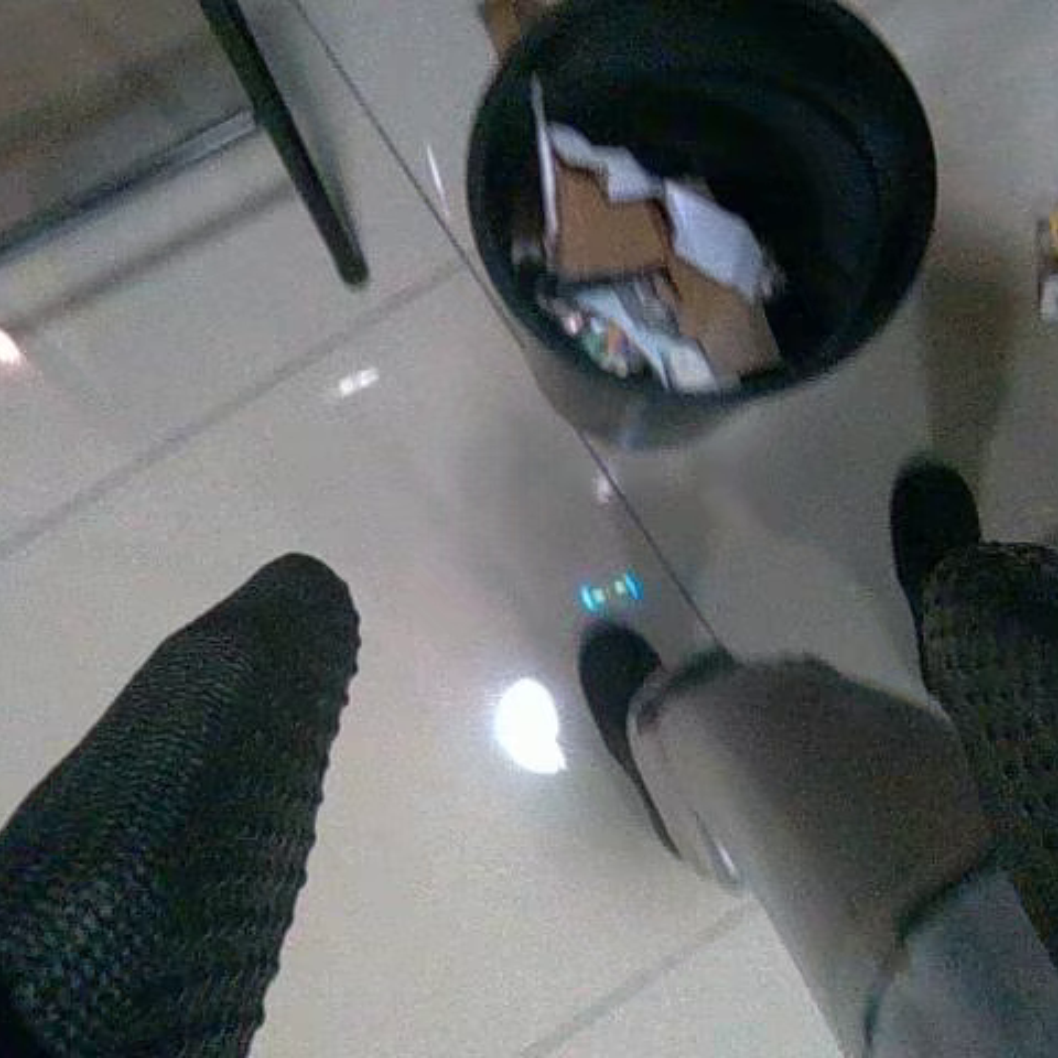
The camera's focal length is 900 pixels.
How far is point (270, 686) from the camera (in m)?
0.074
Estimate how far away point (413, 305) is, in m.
0.699
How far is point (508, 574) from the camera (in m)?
0.690
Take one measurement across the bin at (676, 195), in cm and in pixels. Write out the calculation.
Physical size ≈ 25.7 cm
Opposite edges: (493, 287), (907, 80)
Apparent size = √((907 − 493)² + (287 − 80)²) = 463 px
